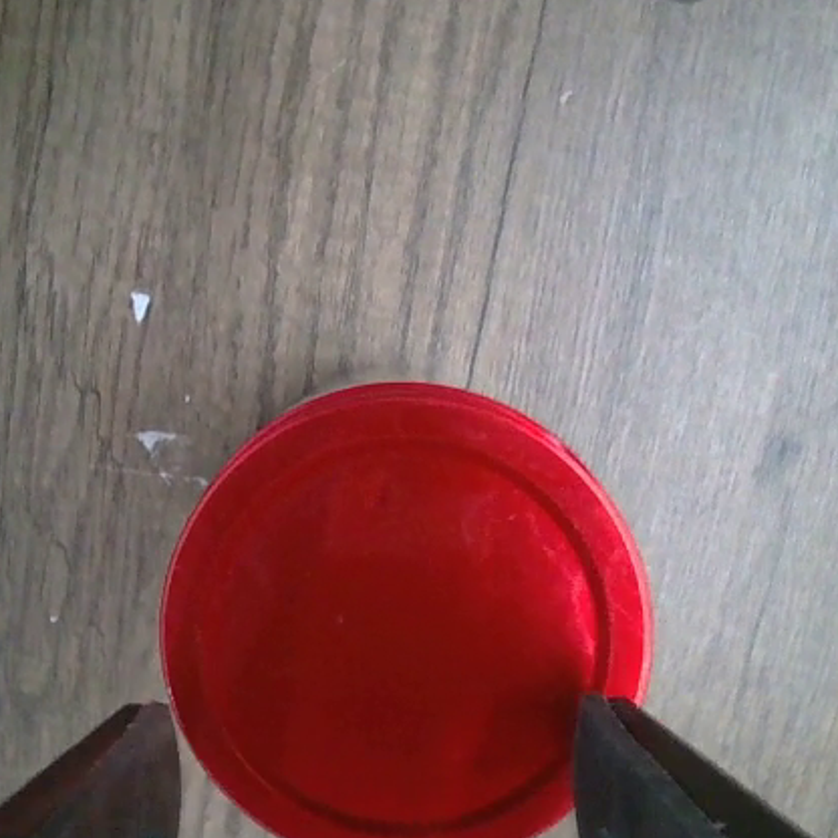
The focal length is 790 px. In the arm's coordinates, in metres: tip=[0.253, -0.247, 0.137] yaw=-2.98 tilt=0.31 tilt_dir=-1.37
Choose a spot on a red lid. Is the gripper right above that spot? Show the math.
Red lid: pixel (407, 579)
Where the gripper would land: (378, 729)
Gap right in the image: about 0.003 m
Gap up in the image: about 0.020 m
Image right, in the arm's axes = (cos(yaw), sin(yaw)) = (cos(-2.98), sin(-2.98)) = (-0.987, -0.161)
Image up, in the arm's axes = (-sin(yaw), cos(yaw)) = (0.161, -0.987)
Move = gap right * image right + gap up * image up = 0.003 * (-0.987, -0.161) + 0.020 * (0.161, -0.987) = (0.000, -0.020) m
New position = tip + move = (0.253, -0.247) + (0.000, -0.020) = (0.253, -0.267) m
Length of the move = sqrt(0.000^2 + (-0.020)^2) = 0.02000 m
Lined up (within 0.02 m)? 0.02000 >= 0.02, so no
